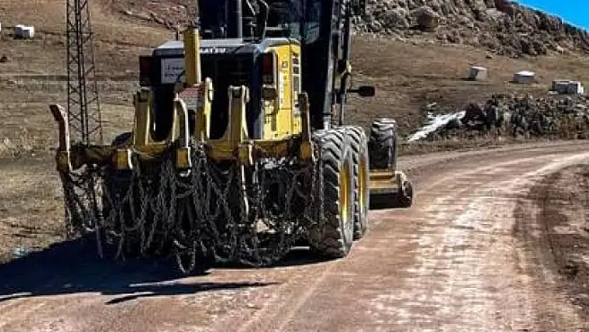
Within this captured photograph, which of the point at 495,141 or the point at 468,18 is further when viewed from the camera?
the point at 468,18

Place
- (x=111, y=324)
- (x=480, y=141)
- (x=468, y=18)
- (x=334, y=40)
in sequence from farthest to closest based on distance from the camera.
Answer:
(x=468, y=18) → (x=480, y=141) → (x=334, y=40) → (x=111, y=324)

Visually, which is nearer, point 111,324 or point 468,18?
point 111,324

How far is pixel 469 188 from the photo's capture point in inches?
694

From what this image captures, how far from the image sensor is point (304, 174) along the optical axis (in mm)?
9565

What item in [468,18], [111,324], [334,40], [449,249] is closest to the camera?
[111,324]

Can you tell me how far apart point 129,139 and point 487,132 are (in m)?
26.1

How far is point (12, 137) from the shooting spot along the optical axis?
1076 inches

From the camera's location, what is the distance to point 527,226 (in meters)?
12.7

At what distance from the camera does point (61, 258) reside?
1066 centimetres

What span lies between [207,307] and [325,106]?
17.6ft

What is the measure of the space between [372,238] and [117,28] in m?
53.7

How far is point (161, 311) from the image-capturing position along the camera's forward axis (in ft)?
25.3

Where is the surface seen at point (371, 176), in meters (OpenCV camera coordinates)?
(1.19, 0.17, 14.59)

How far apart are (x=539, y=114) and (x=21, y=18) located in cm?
3761

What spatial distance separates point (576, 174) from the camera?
67.5ft

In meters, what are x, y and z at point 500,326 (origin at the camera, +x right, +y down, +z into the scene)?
(1.59, 1.24, 7.34)

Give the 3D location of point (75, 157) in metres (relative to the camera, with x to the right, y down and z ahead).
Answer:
(-2.28, -0.10, 9.62)

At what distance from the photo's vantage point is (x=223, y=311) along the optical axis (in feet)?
25.3

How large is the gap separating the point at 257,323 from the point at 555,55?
7056 centimetres

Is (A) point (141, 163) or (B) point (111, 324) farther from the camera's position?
(A) point (141, 163)

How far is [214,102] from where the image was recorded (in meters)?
10.5

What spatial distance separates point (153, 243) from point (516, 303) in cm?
402
